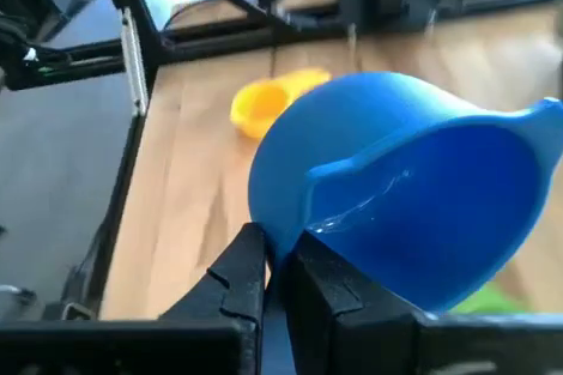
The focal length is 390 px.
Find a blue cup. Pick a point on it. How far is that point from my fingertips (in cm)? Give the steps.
Where the fingertips would meet: at (271, 238), depth ≈ 10.9 cm
Blue cup: at (404, 171), depth ≈ 13.8 cm
Ahead = object depth - fingertip depth = 13.8 - 10.9 = 2.9 cm
Right of the fingertips ≈ 5.0 cm
Down from the fingertips ≈ -1.9 cm
Straight-line distance = √(ahead² + right² + down²) = √(2.9² + 5.0² + (-1.9)²) = 6.1 cm
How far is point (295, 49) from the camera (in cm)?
59.6
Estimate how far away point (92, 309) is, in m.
0.407
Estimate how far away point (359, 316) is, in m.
0.059
